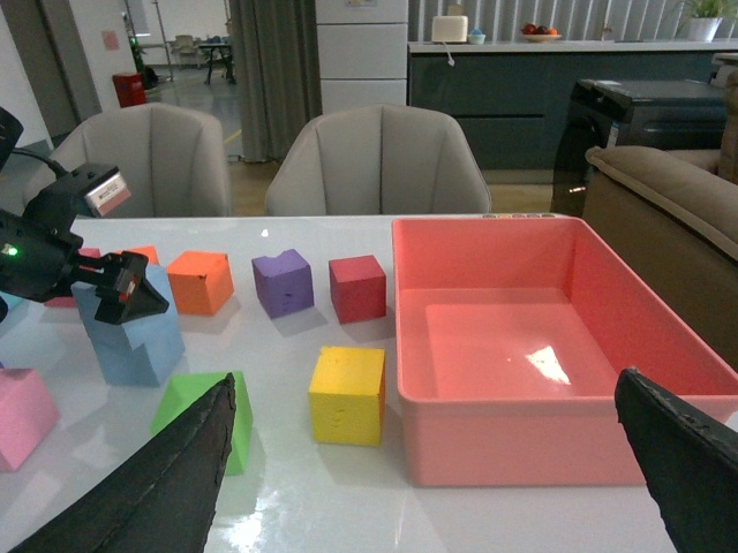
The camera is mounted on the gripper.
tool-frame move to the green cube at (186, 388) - Left by 16.2 cm, down by 19.8 cm, forward by 20.9 cm.
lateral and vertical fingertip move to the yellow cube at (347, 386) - Left by 2.7 cm, down by 20.0 cm.
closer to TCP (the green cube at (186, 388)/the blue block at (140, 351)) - The green cube.
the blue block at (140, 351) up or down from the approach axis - Down.
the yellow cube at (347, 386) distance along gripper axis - 21.4 cm.
